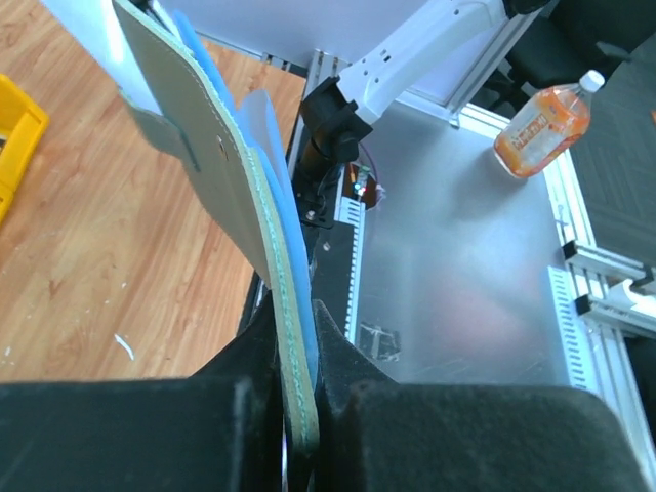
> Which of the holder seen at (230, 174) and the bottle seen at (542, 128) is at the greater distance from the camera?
The bottle.
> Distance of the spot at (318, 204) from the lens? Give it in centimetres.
About 63.9 centimetres.
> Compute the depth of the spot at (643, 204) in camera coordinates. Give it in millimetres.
About 2766 millimetres.
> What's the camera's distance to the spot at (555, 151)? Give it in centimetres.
About 79.9 centimetres.
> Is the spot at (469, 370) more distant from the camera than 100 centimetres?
No.
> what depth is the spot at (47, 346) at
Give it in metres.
About 0.423 metres.
